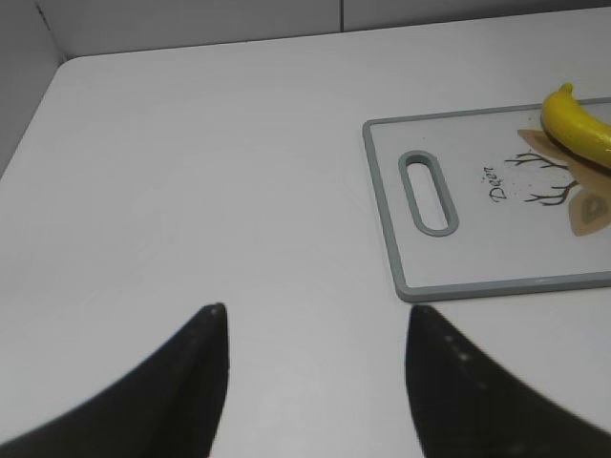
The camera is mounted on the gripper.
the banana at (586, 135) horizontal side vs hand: right
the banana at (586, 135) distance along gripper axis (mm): 335
